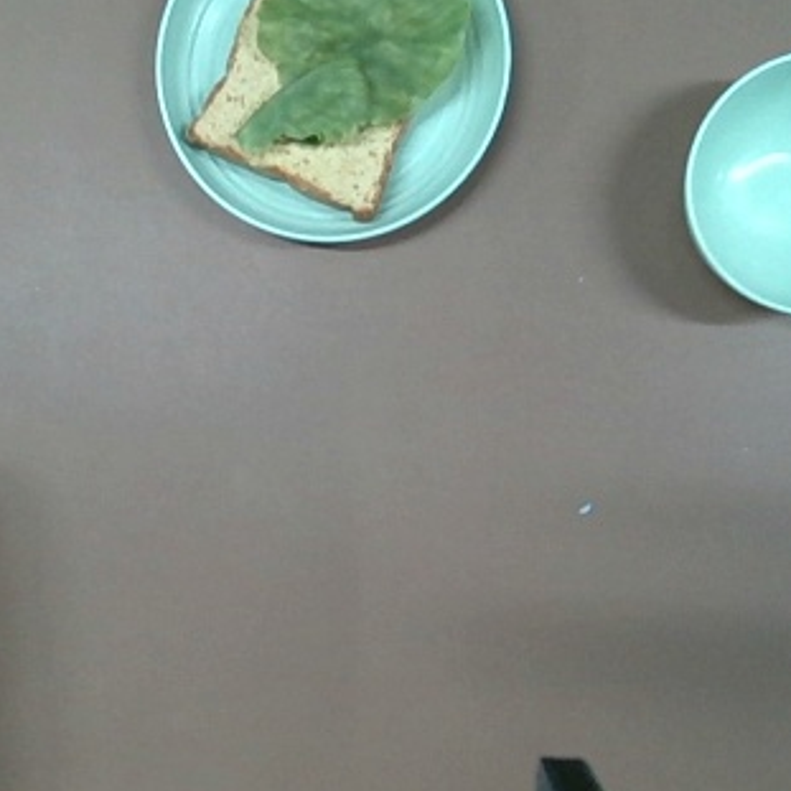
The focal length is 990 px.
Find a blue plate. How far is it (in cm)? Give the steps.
Location: (456, 123)
Edge pixels: (156, 62), (509, 62)
Span in the image = 509 - 156 = 353 px
True span: about 19.8 cm
Depth = focal length * true span / span in the image = 990 * 19.8 / 353 = 55.5 cm
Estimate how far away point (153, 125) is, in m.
0.581
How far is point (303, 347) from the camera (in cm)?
57.9
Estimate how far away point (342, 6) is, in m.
0.537
